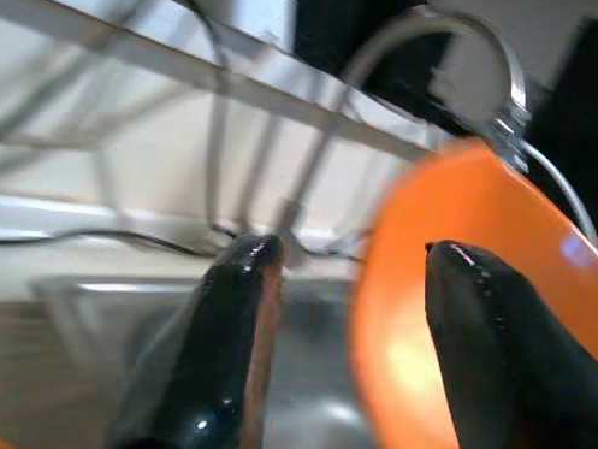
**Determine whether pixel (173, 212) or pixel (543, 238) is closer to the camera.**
Pixel (543, 238).

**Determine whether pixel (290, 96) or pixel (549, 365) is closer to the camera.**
Pixel (549, 365).

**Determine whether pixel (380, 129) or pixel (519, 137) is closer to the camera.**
Pixel (519, 137).

